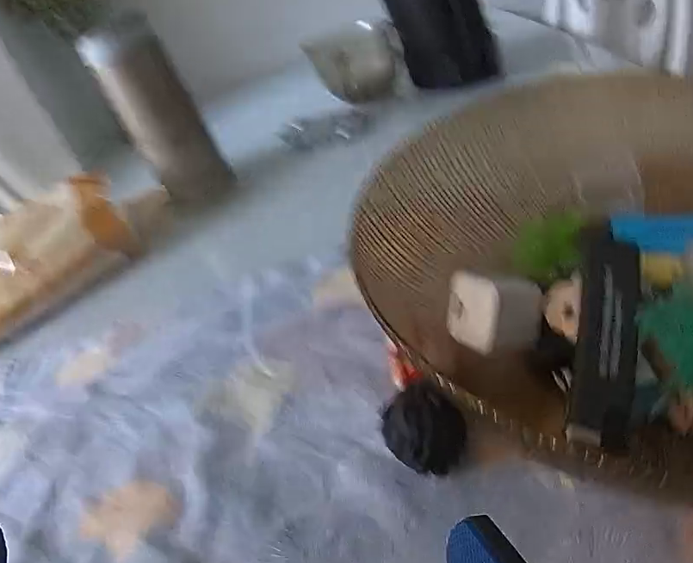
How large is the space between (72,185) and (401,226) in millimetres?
349

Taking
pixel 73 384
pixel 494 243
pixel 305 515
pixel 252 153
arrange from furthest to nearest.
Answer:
pixel 252 153, pixel 73 384, pixel 494 243, pixel 305 515

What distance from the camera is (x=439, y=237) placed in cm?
26.4

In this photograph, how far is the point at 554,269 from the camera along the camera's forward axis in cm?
25.5

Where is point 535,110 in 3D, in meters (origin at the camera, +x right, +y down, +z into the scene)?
(0.117, -0.104, 0.295)

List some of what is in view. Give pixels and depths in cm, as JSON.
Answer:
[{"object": "cloth", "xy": [131, 490], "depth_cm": 23.4}]

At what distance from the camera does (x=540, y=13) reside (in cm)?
93.7

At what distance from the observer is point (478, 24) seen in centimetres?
49.9

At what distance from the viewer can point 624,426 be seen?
0.159m

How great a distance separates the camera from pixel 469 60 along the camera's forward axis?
528 millimetres

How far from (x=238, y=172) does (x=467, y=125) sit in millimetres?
312

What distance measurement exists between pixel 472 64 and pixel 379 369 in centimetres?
41.0

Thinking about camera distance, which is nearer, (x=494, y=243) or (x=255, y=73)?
(x=494, y=243)

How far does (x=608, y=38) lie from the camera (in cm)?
67.6

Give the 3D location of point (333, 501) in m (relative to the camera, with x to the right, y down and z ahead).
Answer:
(-0.003, 0.088, 0.203)

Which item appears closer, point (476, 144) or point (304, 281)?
point (476, 144)

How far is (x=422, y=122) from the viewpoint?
0.504 meters

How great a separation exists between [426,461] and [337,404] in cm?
6.8
